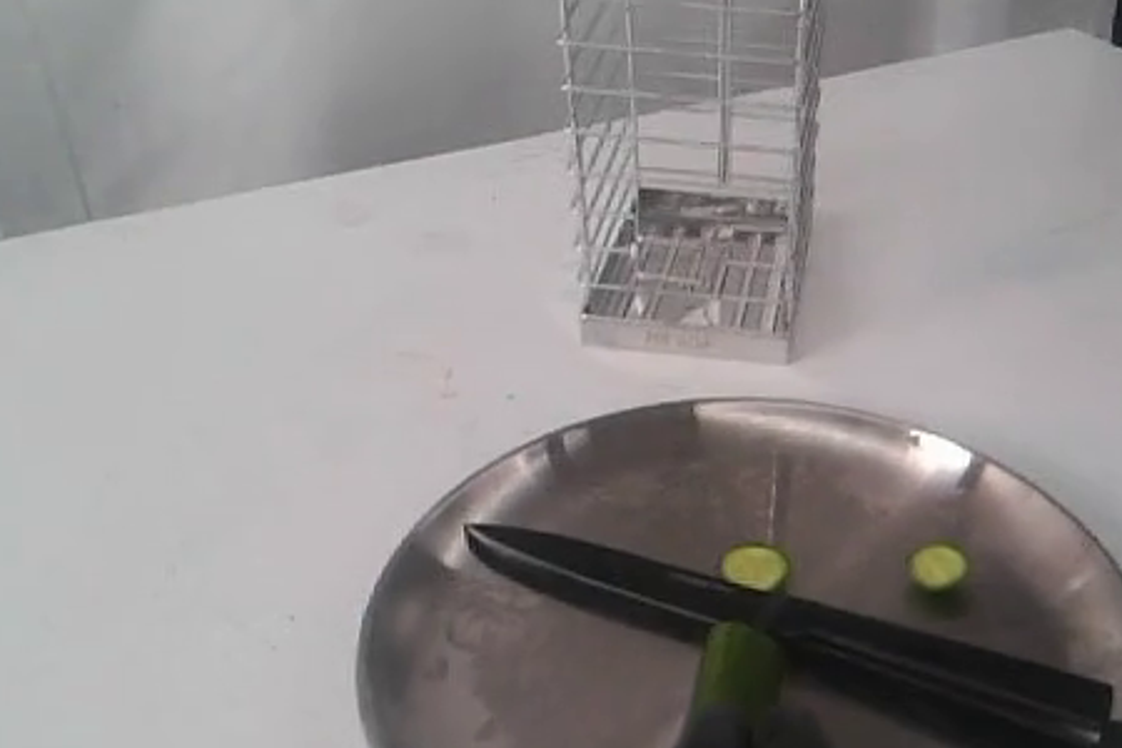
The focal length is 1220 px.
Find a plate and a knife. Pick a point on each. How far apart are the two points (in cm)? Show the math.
Plate: at (522, 714), depth ~ 38.6 cm
Knife: at (876, 661), depth ~ 40.0 cm
Gap in the image plane ~ 11.4 cm
Depth gap = 40.0 - 38.6 = 1.4 cm
Distance = sqrt(gap in the image plane**2 + depth gap**2) = sqrt(11.4**2 + 1.4**2) = 11.5 cm
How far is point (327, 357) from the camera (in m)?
0.565
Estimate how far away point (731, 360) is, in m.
0.575
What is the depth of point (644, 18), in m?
0.867
